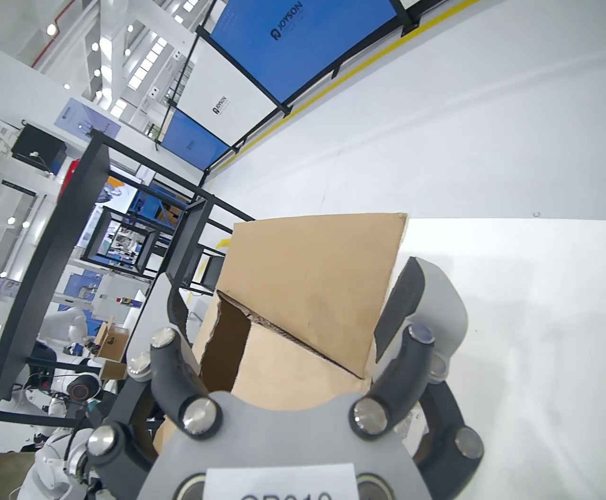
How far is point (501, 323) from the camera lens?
222 millimetres

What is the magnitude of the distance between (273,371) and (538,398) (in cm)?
23.8

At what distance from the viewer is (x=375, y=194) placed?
4.037ft

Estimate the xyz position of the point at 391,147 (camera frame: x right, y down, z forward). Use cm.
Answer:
(54.2, -57.5, 127.8)

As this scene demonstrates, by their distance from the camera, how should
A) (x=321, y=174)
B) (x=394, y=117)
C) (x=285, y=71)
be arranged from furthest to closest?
(x=285, y=71)
(x=321, y=174)
(x=394, y=117)

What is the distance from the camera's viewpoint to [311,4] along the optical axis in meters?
1.660

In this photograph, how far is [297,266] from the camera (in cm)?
23.3

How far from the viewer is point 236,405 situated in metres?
0.062

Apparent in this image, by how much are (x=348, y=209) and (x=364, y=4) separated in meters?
1.609

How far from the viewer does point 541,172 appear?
704mm

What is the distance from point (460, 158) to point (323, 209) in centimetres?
78.6

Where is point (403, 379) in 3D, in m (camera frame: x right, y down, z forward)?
(0.030, 0.036, 0.062)

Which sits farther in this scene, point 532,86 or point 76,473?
point 532,86

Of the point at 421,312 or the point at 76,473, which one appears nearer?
the point at 421,312

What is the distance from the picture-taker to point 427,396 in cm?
7.6

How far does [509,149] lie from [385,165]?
55.8cm

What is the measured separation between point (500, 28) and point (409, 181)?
0.959 m

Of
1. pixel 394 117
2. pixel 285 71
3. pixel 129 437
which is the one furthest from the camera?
pixel 285 71

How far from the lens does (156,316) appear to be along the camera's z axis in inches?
3.50

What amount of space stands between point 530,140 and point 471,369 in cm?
101.3

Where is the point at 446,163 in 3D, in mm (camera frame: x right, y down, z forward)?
(671, -383, 991)

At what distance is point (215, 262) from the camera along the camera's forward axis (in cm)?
188.5

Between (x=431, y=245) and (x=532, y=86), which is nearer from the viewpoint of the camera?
(x=431, y=245)
